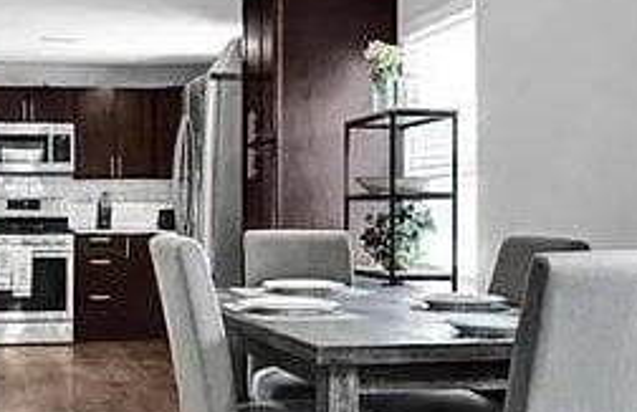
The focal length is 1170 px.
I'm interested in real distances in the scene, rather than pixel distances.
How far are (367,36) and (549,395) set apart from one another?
3.72 m

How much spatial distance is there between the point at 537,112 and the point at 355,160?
1446mm

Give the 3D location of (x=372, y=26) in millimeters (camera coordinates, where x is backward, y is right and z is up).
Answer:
(-5685, 255, 860)

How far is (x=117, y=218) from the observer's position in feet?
31.7

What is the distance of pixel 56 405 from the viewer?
19.7ft

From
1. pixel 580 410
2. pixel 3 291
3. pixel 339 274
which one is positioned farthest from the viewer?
pixel 3 291

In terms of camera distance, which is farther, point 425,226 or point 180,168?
point 180,168

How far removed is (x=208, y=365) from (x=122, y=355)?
18.6 ft

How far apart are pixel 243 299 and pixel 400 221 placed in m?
1.64

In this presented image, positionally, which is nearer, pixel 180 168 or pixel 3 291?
pixel 180 168

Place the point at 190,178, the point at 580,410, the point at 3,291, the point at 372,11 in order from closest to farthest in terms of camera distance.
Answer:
the point at 580,410 → the point at 372,11 → the point at 190,178 → the point at 3,291

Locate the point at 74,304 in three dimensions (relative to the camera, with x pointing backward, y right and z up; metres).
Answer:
(-9.03, -1.90, -0.77)

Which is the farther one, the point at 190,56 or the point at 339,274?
the point at 190,56

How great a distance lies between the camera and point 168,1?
6844 millimetres

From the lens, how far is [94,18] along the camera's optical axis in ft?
24.4

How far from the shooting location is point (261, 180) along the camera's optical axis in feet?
19.5

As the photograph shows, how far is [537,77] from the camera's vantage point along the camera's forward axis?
430 cm

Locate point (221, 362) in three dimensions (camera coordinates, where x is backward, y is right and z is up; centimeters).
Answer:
(-276, -23, -37)

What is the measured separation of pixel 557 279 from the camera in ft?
6.82

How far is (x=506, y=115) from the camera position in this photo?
15.0ft

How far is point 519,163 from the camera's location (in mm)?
4456

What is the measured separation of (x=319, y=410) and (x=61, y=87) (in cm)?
745

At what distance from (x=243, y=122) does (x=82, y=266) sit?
3161 millimetres
